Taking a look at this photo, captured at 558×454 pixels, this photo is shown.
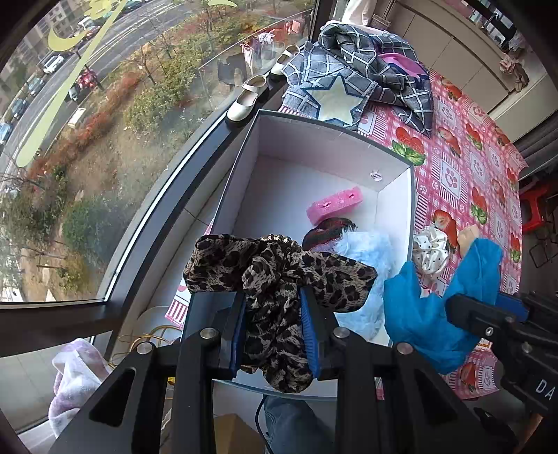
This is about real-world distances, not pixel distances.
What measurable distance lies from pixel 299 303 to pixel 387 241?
15.8cm

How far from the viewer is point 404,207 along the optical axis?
0.227 m

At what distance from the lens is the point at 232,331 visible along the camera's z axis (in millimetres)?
80

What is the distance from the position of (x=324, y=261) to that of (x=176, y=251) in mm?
822

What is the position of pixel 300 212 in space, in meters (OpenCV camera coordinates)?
(0.038, -0.035, 0.295)

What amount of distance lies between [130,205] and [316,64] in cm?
115.9

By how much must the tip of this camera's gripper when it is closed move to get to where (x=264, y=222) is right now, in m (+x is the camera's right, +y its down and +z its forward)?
(-0.012, -0.056, 0.159)

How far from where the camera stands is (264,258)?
0.113 meters

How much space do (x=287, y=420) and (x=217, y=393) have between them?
539mm

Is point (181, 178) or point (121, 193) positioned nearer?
point (181, 178)

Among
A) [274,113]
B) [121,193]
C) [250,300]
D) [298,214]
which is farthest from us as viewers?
[121,193]

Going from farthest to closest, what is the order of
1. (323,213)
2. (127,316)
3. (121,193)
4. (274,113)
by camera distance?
1. (121,193)
2. (127,316)
3. (323,213)
4. (274,113)

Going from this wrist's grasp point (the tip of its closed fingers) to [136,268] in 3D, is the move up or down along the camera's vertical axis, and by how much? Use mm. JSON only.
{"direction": "down", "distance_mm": 68}

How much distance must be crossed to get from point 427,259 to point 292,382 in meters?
0.272

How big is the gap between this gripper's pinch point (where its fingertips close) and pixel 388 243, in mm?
155

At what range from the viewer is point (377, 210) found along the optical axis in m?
0.303

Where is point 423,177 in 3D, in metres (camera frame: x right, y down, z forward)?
(0.287, -0.117, 0.326)

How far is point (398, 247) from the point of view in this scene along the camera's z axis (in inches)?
8.76

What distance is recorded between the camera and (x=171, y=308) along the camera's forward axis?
10.35 inches

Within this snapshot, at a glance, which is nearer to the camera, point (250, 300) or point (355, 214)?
point (250, 300)

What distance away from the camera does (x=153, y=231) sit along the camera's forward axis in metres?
0.653

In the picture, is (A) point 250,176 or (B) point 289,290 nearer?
(B) point 289,290

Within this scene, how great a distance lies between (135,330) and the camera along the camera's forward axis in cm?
73.3

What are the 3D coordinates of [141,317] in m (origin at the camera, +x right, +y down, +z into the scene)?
(-0.567, 0.339, 0.746)

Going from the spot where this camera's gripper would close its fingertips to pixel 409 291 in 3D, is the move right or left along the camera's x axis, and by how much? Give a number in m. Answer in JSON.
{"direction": "right", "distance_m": 0.073}

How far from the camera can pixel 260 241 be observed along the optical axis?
12.1 centimetres

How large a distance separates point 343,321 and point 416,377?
0.541 feet
